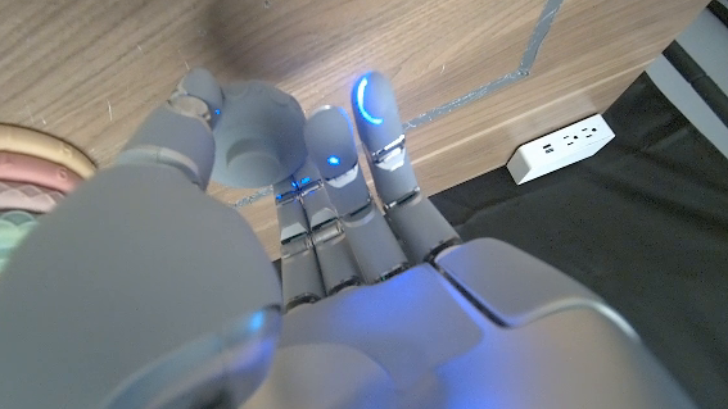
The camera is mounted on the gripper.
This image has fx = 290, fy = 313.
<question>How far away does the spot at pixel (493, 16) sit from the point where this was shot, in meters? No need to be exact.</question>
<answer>0.26 meters.</answer>
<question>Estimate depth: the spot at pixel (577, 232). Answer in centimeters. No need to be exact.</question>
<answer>53 centimeters.</answer>
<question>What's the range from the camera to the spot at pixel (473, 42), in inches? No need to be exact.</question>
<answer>11 inches.</answer>
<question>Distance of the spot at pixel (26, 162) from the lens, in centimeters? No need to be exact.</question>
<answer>18 centimeters.</answer>
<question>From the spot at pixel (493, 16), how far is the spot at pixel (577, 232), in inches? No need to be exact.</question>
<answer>16 inches.</answer>
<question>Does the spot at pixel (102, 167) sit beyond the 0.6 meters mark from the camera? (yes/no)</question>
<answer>No.</answer>
